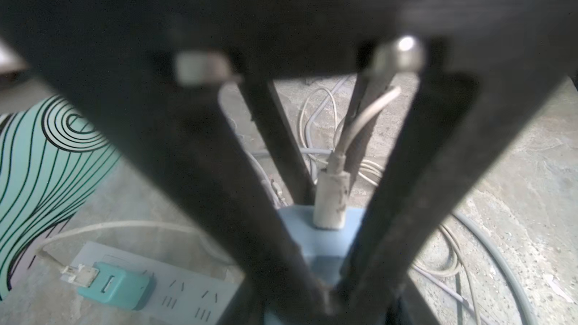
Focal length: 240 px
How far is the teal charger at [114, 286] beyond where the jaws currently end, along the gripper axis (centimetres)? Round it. 7 centimetres
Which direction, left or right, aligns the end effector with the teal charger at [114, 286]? left
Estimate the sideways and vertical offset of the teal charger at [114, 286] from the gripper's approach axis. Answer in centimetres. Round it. 19 centimetres to the left and 13 centimetres down
